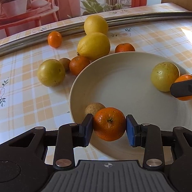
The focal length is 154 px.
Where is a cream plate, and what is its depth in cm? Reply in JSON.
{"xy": [132, 86], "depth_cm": 24.5}
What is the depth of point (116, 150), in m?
0.168
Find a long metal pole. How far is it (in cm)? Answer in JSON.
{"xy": [142, 17], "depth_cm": 41.4}
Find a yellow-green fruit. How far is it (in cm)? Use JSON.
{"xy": [51, 75], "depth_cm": 22.6}
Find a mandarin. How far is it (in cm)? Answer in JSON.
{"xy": [109, 123], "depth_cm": 13.7}
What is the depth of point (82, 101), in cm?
21.2
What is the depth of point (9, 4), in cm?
56.5
